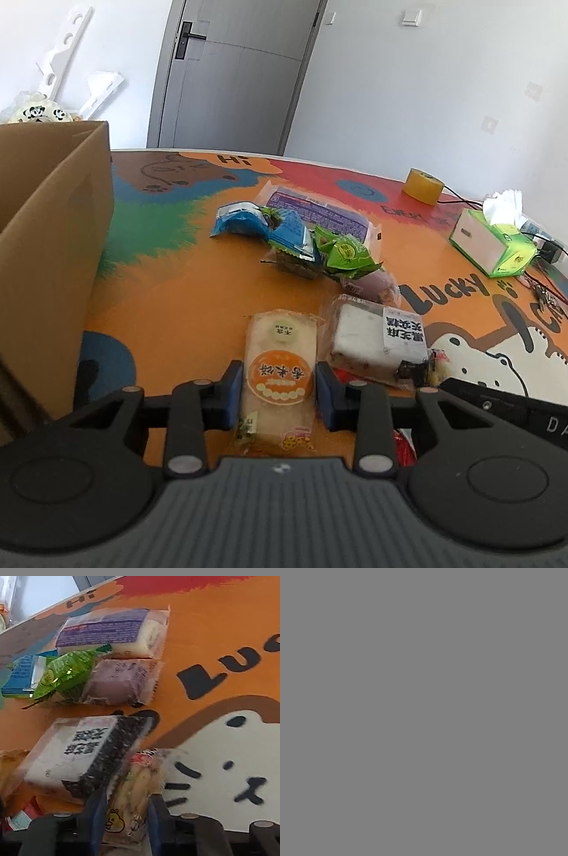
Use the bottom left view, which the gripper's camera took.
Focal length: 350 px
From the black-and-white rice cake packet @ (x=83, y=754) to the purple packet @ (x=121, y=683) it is 90 millimeters.
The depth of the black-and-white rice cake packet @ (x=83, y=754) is 166 millimeters.
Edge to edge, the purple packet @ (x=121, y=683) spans 51 millimeters.
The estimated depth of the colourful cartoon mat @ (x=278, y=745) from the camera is 177 millimeters.
